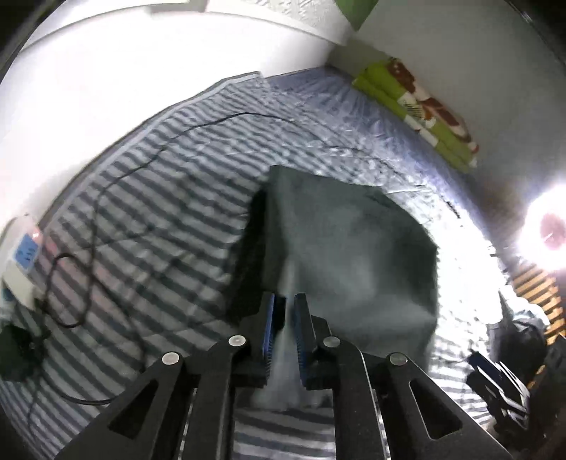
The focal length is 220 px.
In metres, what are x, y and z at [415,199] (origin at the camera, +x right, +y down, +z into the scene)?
(0.326, -0.103, 0.469)

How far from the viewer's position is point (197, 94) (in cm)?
35.6

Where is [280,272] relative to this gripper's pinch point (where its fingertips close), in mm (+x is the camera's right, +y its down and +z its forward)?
(-2, -12, 24)

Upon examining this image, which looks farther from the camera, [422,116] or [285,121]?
[422,116]

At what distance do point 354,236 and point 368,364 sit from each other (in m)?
0.170

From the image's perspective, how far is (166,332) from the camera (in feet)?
0.556

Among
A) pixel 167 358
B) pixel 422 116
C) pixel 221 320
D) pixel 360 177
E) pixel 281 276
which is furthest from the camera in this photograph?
pixel 422 116

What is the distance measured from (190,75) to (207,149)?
0.587ft

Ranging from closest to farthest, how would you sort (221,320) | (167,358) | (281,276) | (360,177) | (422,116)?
(167,358)
(281,276)
(221,320)
(360,177)
(422,116)

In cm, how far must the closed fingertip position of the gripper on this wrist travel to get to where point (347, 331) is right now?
8.1

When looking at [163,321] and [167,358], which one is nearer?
[167,358]

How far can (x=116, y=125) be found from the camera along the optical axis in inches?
8.54

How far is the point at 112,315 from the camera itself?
0.154m

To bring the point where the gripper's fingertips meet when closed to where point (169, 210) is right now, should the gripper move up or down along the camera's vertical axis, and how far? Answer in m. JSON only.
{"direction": "up", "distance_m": 0.070}

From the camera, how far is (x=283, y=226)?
0.177 metres

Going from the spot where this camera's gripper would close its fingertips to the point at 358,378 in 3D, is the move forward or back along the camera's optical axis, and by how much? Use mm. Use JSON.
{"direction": "back", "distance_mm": 76}

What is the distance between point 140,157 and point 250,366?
308 mm

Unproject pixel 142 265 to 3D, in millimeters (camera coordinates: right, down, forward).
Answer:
(-145, 25, 189)

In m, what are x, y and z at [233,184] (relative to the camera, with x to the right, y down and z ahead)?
(-0.068, -0.075, 0.282)

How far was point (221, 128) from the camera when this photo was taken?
33.2 centimetres

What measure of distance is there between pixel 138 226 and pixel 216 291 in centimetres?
11.6

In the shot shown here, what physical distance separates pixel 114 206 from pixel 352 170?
0.413 meters

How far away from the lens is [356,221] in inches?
9.22

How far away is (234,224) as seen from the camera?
252 millimetres

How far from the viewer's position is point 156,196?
9.08 inches

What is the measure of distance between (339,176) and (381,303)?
25.8cm

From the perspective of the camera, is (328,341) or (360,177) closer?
(328,341)
